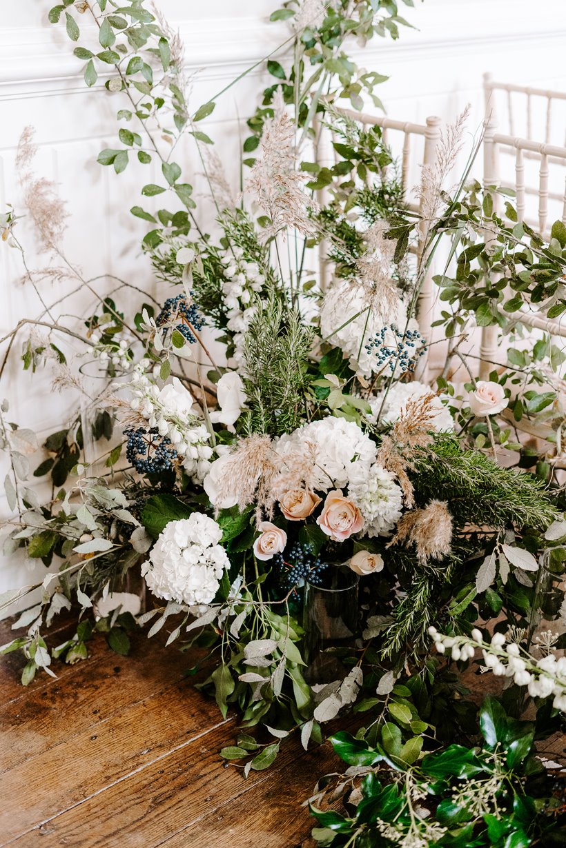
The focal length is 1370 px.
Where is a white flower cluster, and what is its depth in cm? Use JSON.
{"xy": [240, 295], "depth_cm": 226.6}
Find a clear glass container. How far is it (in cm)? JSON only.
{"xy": [330, 623], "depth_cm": 213.9}
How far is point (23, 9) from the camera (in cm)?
221.0
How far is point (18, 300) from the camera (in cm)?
235.9
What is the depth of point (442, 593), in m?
2.08
